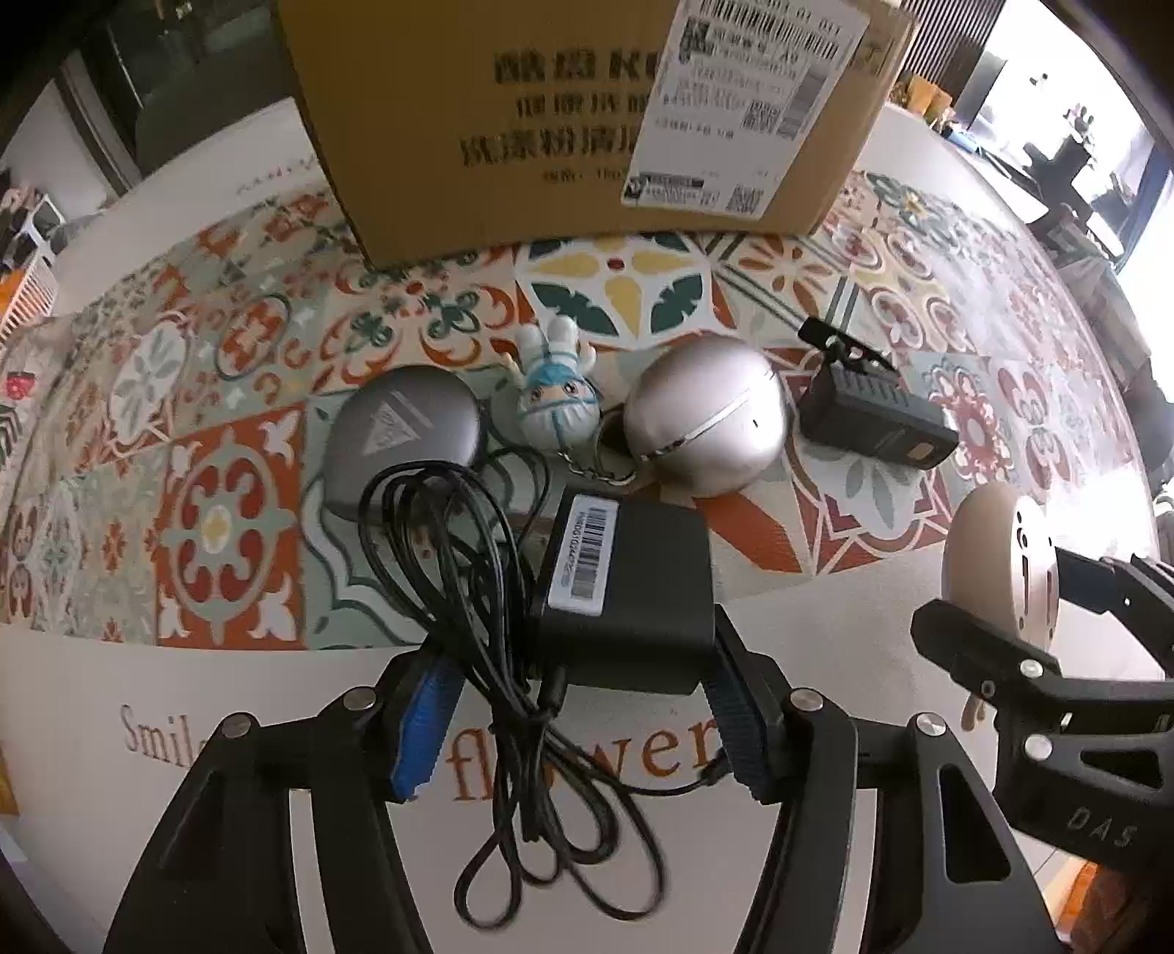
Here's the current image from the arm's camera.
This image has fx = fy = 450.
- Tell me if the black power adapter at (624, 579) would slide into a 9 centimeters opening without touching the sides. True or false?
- true
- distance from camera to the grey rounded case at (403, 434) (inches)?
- 5.1 inches
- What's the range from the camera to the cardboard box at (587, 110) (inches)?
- 4.7 inches
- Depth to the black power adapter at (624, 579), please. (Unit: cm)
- 10.4 centimeters
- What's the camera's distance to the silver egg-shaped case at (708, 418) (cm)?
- 13.2 centimeters
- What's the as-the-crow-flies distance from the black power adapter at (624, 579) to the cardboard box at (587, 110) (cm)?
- 16.2 centimeters
